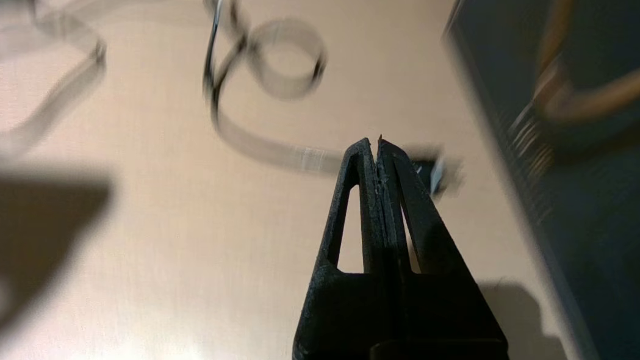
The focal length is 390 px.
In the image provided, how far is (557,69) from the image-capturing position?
207 mm

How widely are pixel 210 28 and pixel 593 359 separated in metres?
0.364

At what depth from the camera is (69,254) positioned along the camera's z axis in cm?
24.5

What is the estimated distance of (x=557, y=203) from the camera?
0.223 m

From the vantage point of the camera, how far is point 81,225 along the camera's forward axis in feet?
0.836

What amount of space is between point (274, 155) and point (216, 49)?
0.390ft

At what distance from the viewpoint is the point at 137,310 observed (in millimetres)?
230

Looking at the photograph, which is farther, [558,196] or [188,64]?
[188,64]

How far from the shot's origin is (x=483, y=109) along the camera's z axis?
0.971 feet

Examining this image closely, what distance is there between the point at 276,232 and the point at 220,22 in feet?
0.683

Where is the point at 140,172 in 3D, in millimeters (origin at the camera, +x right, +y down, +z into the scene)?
(-122, -5, 274)

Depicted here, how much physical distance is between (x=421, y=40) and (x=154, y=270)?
0.282m

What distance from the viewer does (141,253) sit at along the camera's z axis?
9.70 inches

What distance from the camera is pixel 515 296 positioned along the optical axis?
24.0 centimetres

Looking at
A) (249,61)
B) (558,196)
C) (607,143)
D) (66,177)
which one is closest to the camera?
(607,143)

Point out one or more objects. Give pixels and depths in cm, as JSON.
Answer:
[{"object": "dark box", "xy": [621, 238], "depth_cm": 18.1}]

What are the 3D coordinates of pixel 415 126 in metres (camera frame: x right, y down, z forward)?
(0.073, -0.042, 0.301)

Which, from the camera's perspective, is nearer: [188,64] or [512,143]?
[512,143]
